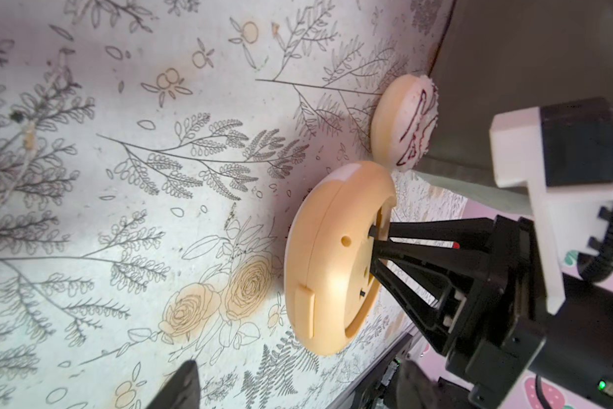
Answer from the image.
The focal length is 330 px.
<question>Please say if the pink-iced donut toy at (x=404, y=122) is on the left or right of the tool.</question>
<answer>Right.</answer>
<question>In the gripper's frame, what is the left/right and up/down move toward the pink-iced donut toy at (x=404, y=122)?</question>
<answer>Right: 6.7 centimeters / up: 2.3 centimeters.</answer>
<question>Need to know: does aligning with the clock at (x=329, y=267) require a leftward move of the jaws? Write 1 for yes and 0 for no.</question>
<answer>0</answer>
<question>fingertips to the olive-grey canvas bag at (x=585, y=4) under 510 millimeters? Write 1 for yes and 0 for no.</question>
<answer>1</answer>
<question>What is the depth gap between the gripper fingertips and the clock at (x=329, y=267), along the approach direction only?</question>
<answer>About 6.3 centimeters.</answer>
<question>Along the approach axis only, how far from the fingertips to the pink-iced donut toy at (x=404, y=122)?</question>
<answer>About 15.0 centimeters.</answer>
